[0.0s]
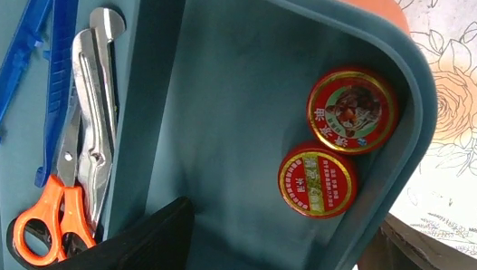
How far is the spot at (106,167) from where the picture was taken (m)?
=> 0.153
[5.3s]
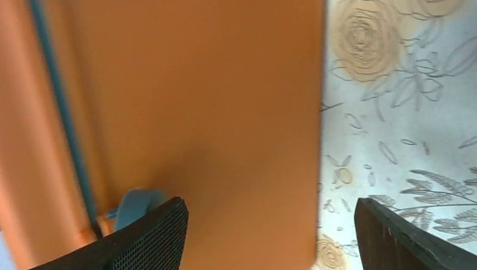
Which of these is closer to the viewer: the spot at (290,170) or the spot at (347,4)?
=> spot at (347,4)
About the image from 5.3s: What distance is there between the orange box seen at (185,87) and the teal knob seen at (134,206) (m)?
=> 0.050
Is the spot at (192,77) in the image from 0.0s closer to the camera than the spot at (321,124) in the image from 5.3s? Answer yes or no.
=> Yes
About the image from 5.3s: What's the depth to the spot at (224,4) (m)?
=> 0.160
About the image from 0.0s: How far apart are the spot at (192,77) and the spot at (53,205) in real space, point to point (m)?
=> 0.083
